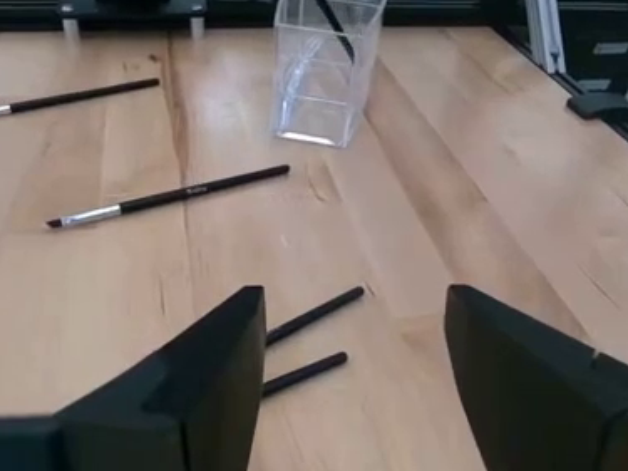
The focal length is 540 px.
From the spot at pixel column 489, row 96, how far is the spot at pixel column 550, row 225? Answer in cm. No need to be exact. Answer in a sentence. The spot at pixel column 550, row 225 lies at a distance from the spot at pixel column 489, row 96 of about 16 centimeters.
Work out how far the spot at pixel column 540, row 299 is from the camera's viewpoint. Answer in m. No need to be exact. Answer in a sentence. Looking through the camera, the spot at pixel column 540, row 299 is about 0.28 meters away.
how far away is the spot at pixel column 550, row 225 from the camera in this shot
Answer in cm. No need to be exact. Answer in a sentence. The z-distance from the camera to the spot at pixel column 550, row 225 is 33 centimeters.
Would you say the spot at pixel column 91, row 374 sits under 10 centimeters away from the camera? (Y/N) N
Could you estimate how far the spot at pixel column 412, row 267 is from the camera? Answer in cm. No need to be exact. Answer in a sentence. The z-distance from the camera to the spot at pixel column 412, row 267 is 29 centimeters.
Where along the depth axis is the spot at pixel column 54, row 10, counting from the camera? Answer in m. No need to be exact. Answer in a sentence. In camera coordinates, the spot at pixel column 54, row 10 has a depth of 0.46 meters.
